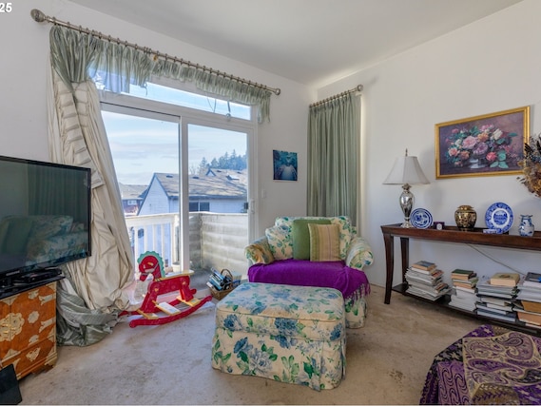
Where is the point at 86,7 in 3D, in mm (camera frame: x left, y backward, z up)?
(1454, -2155, 1552)

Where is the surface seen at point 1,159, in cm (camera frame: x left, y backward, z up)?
(151, -153, 24)

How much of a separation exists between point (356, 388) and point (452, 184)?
2.04 metres

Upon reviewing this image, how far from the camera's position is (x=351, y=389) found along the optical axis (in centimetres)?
143

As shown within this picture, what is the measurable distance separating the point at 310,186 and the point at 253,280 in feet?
5.81

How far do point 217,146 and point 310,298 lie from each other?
1.94m

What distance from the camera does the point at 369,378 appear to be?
1.51 meters

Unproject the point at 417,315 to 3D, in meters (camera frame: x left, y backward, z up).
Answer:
(-1.27, -2.31, -0.97)

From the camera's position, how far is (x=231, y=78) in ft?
9.52

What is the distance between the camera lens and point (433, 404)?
4.01 feet

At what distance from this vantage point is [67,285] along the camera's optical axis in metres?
1.94

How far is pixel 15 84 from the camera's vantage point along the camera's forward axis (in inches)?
74.8

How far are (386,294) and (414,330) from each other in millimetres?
542

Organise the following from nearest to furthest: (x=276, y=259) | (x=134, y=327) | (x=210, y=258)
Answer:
(x=134, y=327), (x=276, y=259), (x=210, y=258)

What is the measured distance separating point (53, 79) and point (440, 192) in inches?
134

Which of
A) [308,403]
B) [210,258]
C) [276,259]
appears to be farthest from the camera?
[210,258]

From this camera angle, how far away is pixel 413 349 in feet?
5.88

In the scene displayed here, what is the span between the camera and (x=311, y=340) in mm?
1460

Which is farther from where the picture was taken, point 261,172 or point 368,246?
point 261,172

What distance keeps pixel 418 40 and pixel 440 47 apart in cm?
21

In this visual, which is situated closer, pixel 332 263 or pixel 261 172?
pixel 332 263

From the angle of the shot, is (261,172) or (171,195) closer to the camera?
(171,195)

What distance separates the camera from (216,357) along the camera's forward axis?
1.61 meters
